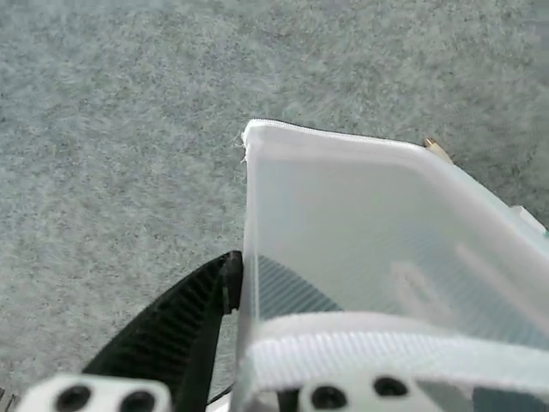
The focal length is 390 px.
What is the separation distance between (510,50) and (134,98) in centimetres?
24.3

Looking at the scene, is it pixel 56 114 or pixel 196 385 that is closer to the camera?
pixel 196 385

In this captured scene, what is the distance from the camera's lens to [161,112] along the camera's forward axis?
254 mm

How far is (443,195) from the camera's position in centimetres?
23.8

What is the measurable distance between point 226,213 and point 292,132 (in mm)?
70

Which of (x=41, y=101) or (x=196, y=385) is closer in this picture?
(x=196, y=385)

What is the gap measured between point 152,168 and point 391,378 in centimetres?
21.7

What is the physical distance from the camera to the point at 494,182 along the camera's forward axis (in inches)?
10.23

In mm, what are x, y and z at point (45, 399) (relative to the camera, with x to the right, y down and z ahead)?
(-39, 35, 69)

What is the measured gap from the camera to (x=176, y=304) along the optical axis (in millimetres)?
107

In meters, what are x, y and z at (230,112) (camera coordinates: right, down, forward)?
(-0.023, -0.059, 0.254)

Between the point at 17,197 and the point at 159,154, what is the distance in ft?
0.33

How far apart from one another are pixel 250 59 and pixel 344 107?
0.07 m

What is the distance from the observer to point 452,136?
0.26 meters

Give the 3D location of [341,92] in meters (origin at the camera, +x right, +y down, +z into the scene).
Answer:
(0.050, -0.071, 0.253)

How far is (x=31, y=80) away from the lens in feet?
0.83

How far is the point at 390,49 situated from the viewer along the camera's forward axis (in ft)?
0.82

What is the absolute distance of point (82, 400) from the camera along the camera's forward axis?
0.233ft

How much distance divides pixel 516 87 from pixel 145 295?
28.2cm

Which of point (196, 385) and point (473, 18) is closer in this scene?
point (196, 385)

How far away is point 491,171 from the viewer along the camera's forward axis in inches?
10.20
